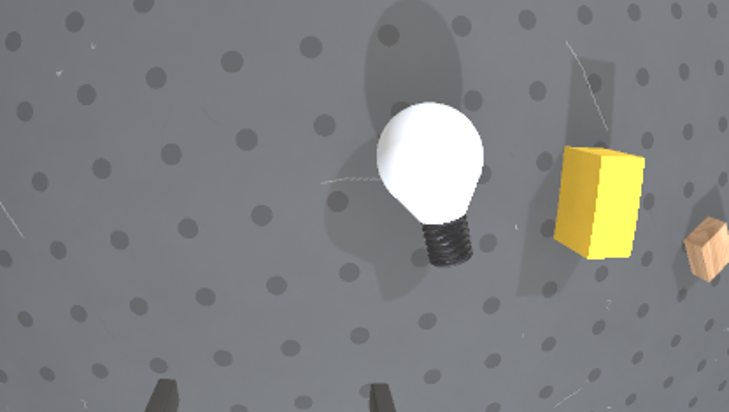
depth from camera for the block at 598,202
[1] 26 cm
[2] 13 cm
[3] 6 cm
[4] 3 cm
1
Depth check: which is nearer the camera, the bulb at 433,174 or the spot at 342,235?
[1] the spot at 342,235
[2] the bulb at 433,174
2
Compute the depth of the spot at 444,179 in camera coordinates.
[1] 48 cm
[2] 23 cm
2
